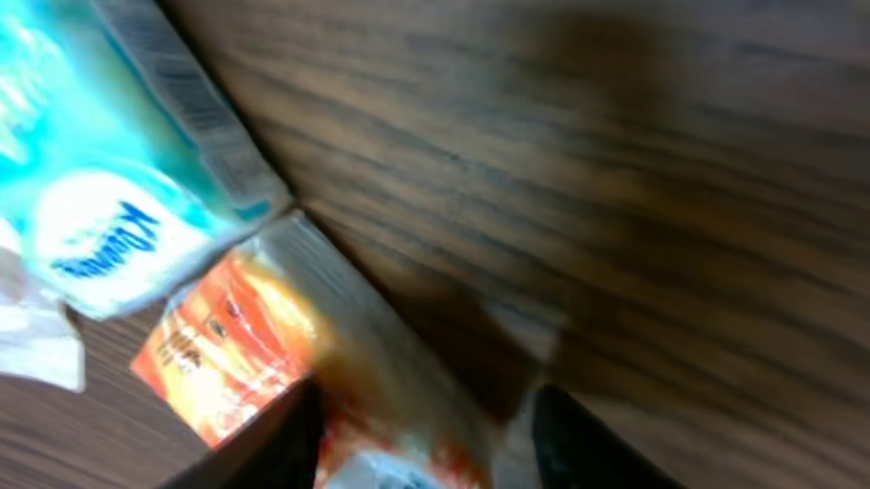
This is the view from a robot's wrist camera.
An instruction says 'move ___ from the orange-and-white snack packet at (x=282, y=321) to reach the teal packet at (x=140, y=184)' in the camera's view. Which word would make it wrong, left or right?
right
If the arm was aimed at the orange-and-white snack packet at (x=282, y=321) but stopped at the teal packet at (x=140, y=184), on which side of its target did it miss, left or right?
left
